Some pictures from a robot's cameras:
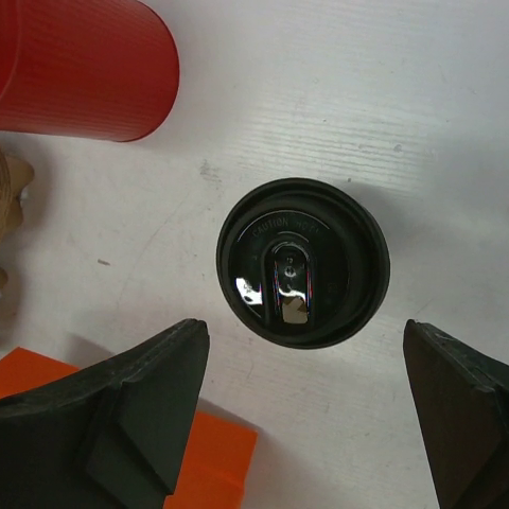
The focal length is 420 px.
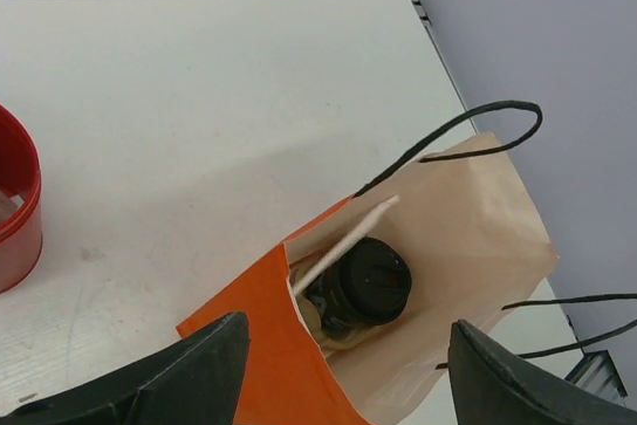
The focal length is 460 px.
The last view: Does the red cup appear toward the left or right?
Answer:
left
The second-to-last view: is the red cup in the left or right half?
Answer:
left
